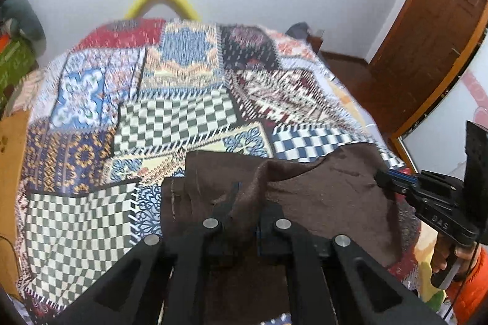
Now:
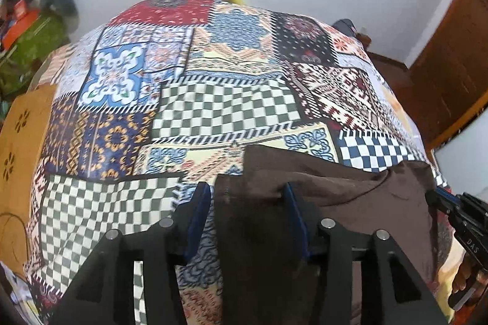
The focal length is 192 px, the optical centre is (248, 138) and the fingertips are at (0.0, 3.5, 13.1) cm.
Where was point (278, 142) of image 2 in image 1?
[218, 143]
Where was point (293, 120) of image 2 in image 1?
[230, 123]
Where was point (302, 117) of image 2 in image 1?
[239, 120]
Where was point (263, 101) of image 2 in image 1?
[205, 109]
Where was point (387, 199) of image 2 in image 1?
[331, 186]
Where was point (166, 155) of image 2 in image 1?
[126, 165]
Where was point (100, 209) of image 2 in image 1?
[76, 220]
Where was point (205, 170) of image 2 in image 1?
[157, 174]
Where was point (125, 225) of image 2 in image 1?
[96, 230]
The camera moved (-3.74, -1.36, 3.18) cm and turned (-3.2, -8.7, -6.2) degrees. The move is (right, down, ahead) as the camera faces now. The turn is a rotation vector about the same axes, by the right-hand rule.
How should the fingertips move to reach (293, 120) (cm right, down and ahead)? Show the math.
Same point in image 1: (230, 123)
Lens distortion: small
Without the rotation = (230, 123) rotated by (3.2, 8.7, 6.2) degrees = (261, 112)
Parallax in x = 261 - 293 = -32 px
Pixels from centre = 261 - 248 = 13 px
Depth = (focal length × move right - pixels from centre × move ahead) / parallax = (192 × (-3.74) - 13 × 3.18) / (-32) = (-718.08 - 41.34) / (-32) = -759.42 / (-32) = 23.7 cm
Right of the camera ≈ 5.7 cm
Down from the camera ≈ -2.4 cm
From the fingertips = (right, down, depth) - fingertips = (5.7, -2.4, 23.7) - (0.0, 3.5, 13.1) = (5.7, -5.9, 10.6) cm
Would the fingertips close on that exact spot? no
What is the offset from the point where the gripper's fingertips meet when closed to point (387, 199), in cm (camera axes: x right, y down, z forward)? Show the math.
Same point in image 1: (331, 186)
Lens distortion: too large to triangulate
Estimated depth ≈ 14.7 cm
Right of the camera ≈ 13.9 cm
Down from the camera ≈ 6.1 cm
From the fingertips = (right, down, depth) - fingertips = (13.9, 6.1, 14.7) - (0.0, 3.5, 13.1) = (13.9, 2.6, 1.6) cm
Would the fingertips close on that exact spot? no
